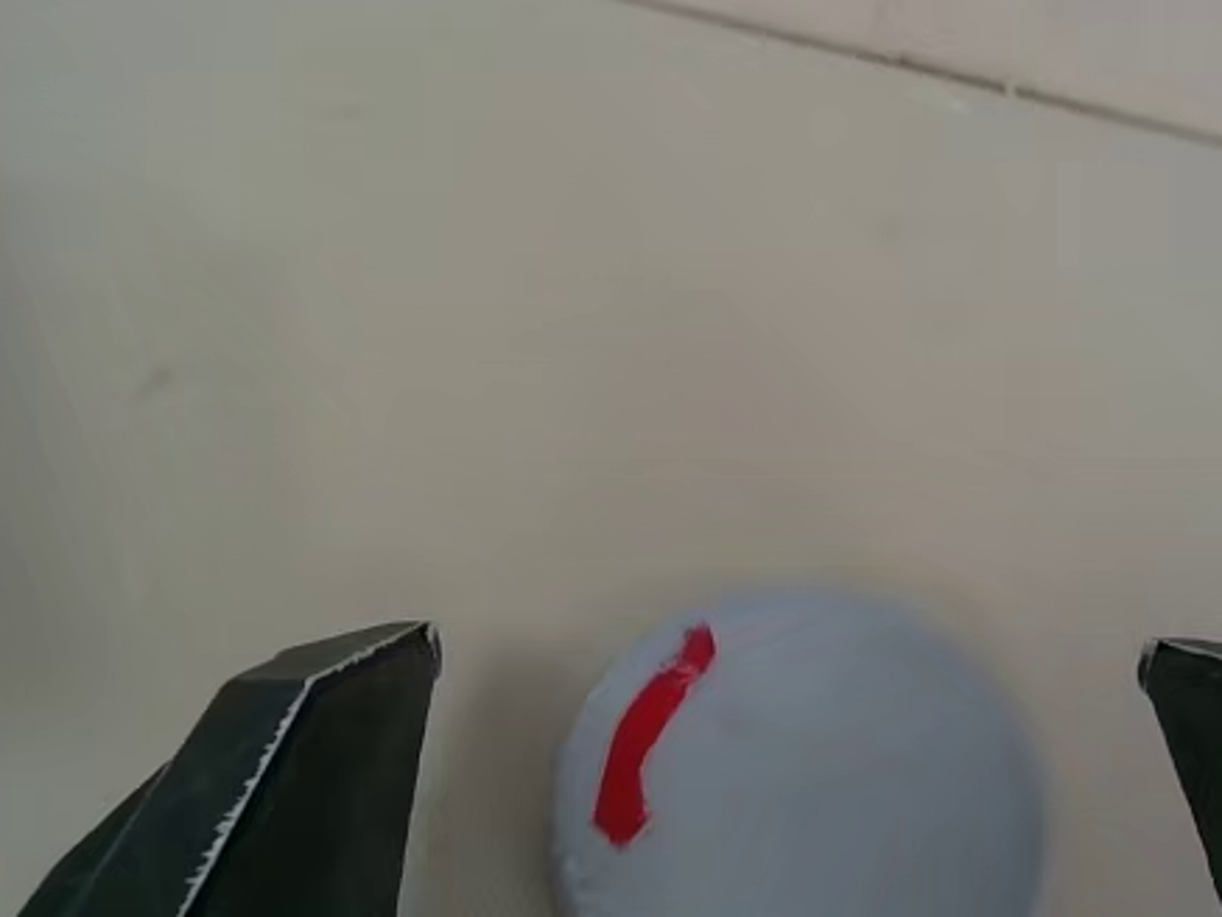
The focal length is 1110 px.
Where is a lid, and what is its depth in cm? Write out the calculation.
Pixel: (798, 834)
Endpoints: (552, 842), (1044, 842)
Size in pixels = 1044 - 552 = 492 px
Actual size ≈ 4.5 cm
Depth = focal length * actual size / size in pixels = 1110 * 4.5 / 492 = 10.2 cm
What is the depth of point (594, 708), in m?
0.103
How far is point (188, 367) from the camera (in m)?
0.123
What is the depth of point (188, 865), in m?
0.060
